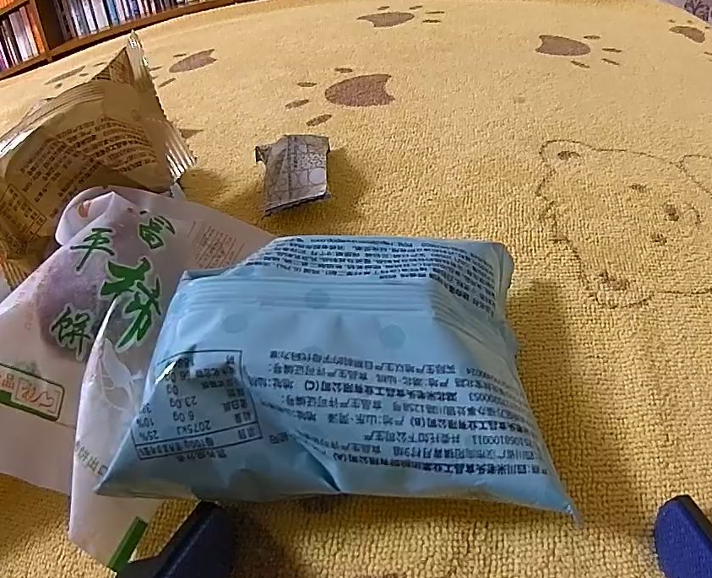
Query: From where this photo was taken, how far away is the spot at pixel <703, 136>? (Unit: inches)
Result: 8.1 inches
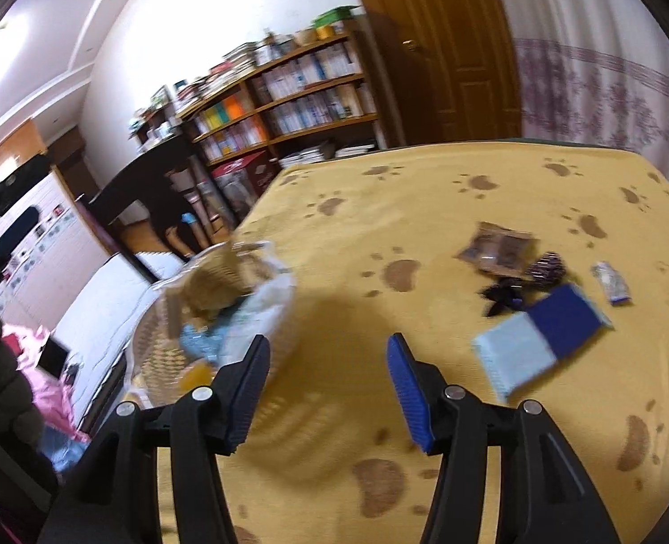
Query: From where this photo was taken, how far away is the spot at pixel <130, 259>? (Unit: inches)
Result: 22.4 inches
